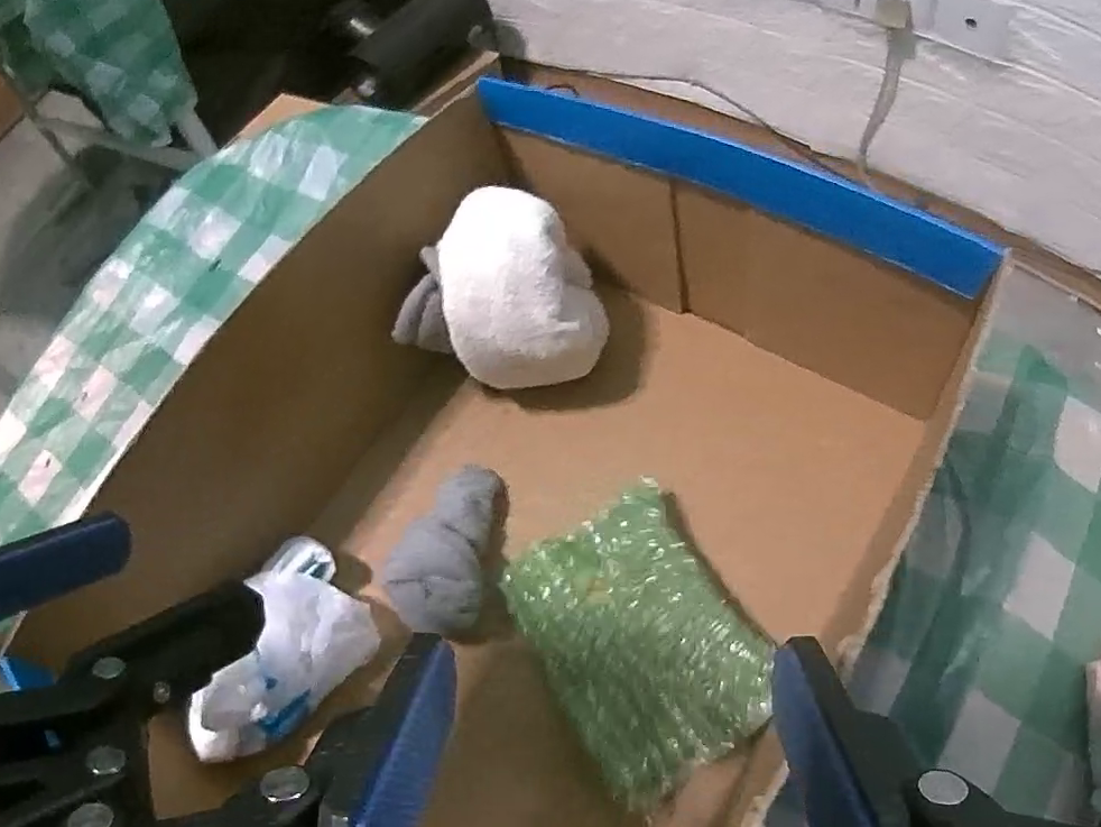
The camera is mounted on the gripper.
Give your best guess for how wide the sparkly green cloth located at (655, 671) is.
A: 69.9 centimetres
B: 7.3 centimetres
C: 15.6 centimetres
D: 33.0 centimetres
Answer: B
How far does the green checked cloth located at (1061, 534) lie from the point of view of this shot?
A: 24.2 centimetres
B: 15.4 centimetres
Answer: A
how far apart the sparkly green cloth located at (655, 671) and the green checked cloth located at (1061, 534)
A: 2.9 centimetres
B: 17.7 centimetres
C: 5.3 centimetres
D: 9.7 centimetres
Answer: B
